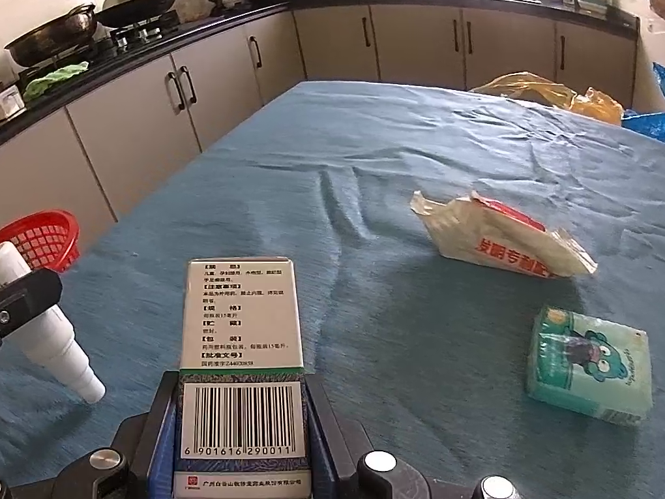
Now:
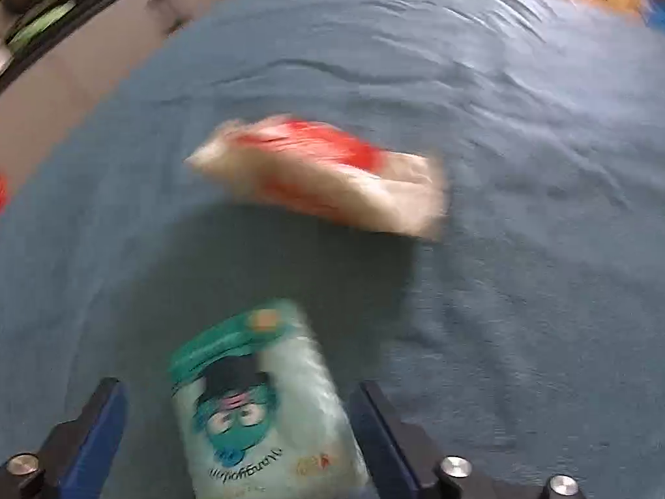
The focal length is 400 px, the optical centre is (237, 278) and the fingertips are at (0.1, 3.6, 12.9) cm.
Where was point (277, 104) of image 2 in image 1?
[419, 182]
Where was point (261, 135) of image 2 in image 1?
[481, 201]
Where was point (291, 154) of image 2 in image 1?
[506, 219]
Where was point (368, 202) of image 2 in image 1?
[564, 255]
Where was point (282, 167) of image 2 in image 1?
[501, 228]
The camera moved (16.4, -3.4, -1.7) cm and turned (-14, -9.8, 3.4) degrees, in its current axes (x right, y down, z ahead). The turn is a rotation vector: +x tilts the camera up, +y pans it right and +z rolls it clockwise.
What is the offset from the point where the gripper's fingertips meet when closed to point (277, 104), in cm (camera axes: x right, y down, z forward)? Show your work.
Match in image 1: (419, 182)
Lens distortion: too large to triangulate
Depth by eye: about 26.1 cm
Right of the camera: about 2.8 cm
Down from the camera: about -12.3 cm
Offset = (right, down, depth) - fingertips = (2.8, -12.3, 26.1) - (0.1, 3.6, 12.9) = (2.7, -15.9, 13.2) cm
If I closed now, would that point be between the fingertips? no
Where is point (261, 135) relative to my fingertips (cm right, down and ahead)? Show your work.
Match in image 1: (481, 201)
Lens distortion: too large to triangulate
Depth by eye: about 17.3 cm
Right of the camera: about 1.1 cm
Down from the camera: about -6.5 cm
Offset = (right, down, depth) - fingertips = (1.1, -6.5, 17.3) - (0.1, 3.6, 12.9) = (1.0, -10.1, 4.4) cm
If I closed now, would that point be between the fingertips? no
